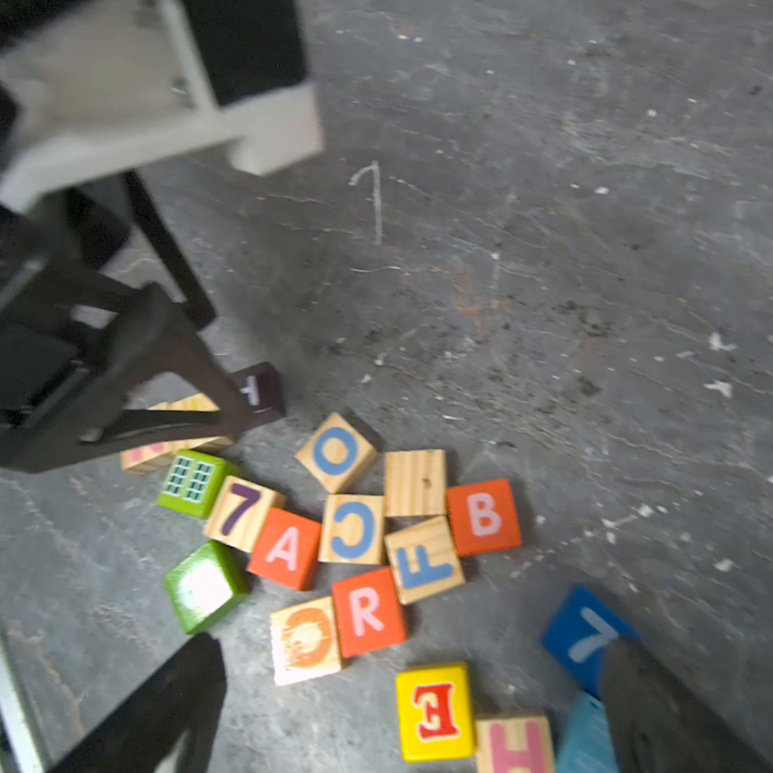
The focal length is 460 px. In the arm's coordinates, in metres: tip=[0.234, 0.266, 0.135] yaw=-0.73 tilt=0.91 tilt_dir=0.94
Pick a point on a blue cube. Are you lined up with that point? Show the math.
Blue cube: pixel (586, 626)
Going straight down, the gripper lands at: (459, 636)
Offset right in the image ≈ 0.054 m
Offset up in the image ≈ 0.004 m
Image right, in the arm's axes = (cos(yaw), sin(yaw)) = (cos(-0.73), sin(-0.73)) = (0.745, -0.667)
Image up, in the arm's axes = (-sin(yaw), cos(yaw)) = (0.667, 0.745)
Move = offset right × image right + offset up × image up = 0.054 × (0.745, -0.667) + 0.004 × (0.667, 0.745) = (0.043, -0.033) m
Target = tip + move = (0.234, 0.266) + (0.043, -0.033) = (0.277, 0.233) m
Distance to move = √(0.043² + (-0.033)²) = 0.054 m
Lined up (within 0.02 m)? 0.054 ≥ 0.02, so no
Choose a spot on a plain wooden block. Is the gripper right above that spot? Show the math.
Plain wooden block: pixel (413, 468)
Going straight down, the gripper lands at: (459, 636)
Offset right in the image ≈ -0.020 m
Offset up in the image ≈ 0.070 m
Image right, in the arm's axes = (cos(yaw), sin(yaw)) = (cos(-0.73), sin(-0.73)) = (0.745, -0.667)
Image up, in the arm's axes = (-sin(yaw), cos(yaw)) = (0.667, 0.745)
Move = offset right × image right + offset up × image up = -0.020 × (0.745, -0.667) + 0.070 × (0.667, 0.745) = (0.032, 0.065) m
Target = tip + move = (0.234, 0.266) + (0.032, 0.065) = (0.266, 0.331) m
Distance to move = √(0.032² + 0.065²) = 0.072 m
Lined up (within 0.02 m)? 0.072 ≥ 0.02, so no
